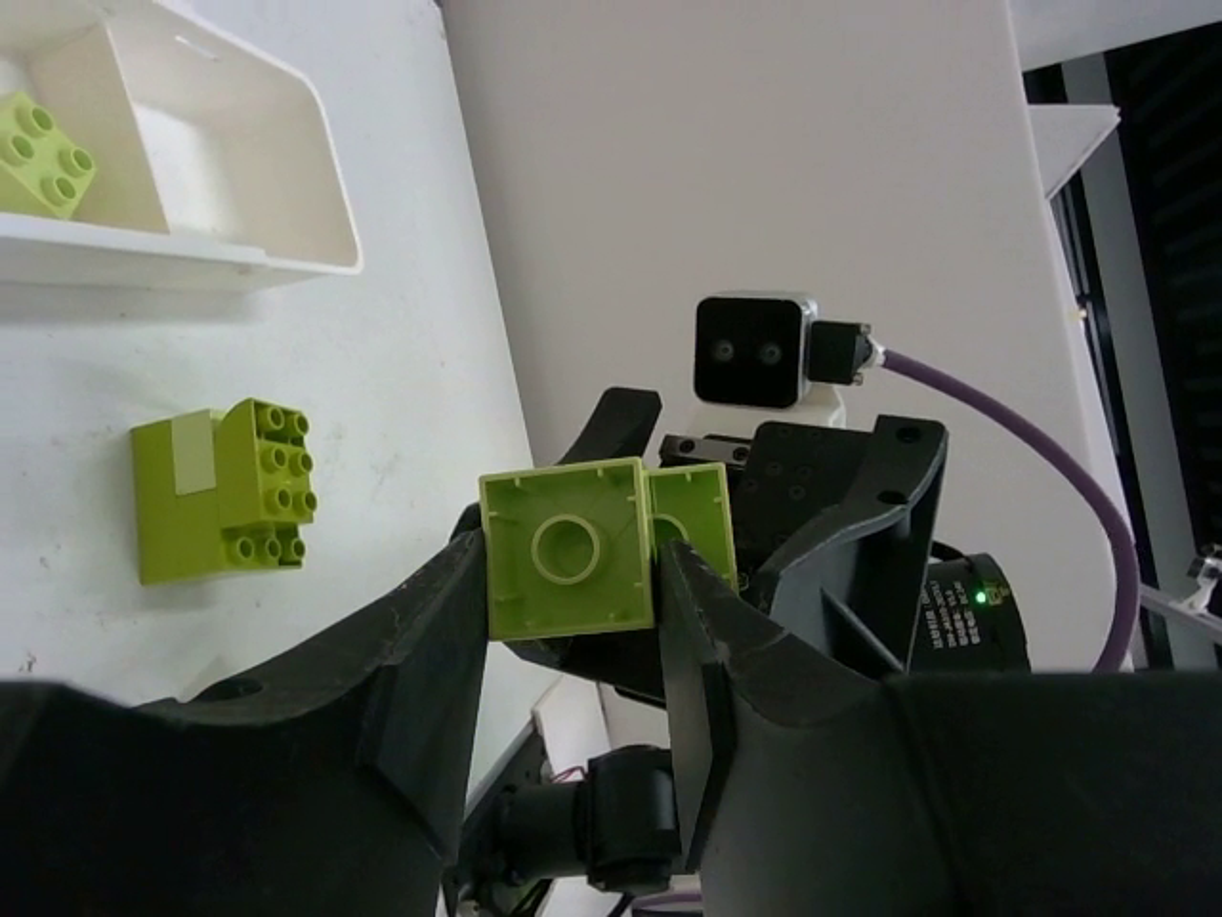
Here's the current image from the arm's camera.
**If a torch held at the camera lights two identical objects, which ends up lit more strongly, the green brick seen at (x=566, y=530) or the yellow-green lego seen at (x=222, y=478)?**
the green brick

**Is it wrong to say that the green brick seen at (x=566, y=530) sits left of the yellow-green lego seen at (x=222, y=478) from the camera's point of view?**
yes

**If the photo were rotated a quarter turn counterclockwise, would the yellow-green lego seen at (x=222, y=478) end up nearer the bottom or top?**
bottom

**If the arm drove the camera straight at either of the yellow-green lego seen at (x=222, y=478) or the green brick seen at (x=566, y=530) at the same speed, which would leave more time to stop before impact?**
the yellow-green lego

